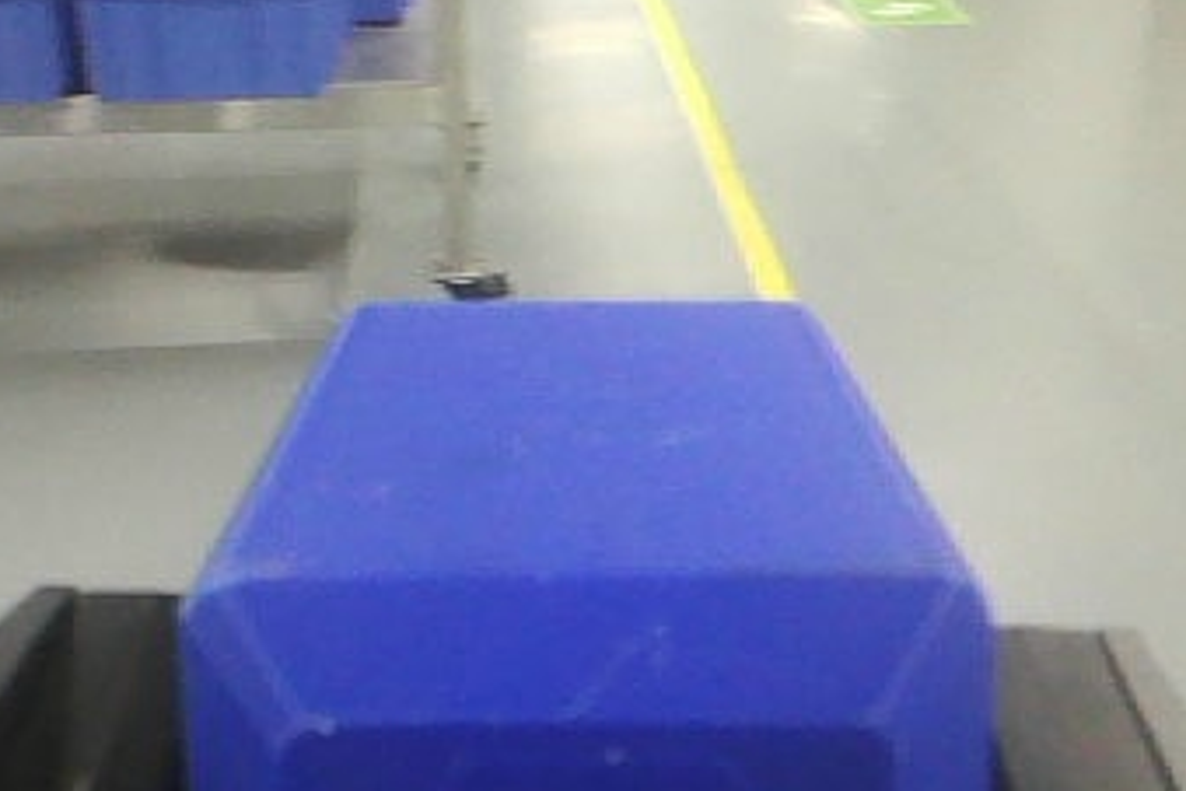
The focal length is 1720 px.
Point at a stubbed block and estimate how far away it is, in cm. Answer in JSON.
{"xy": [579, 470], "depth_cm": 10.7}
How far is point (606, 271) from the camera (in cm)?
277.7
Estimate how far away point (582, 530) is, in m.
0.099
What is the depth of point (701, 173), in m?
3.163
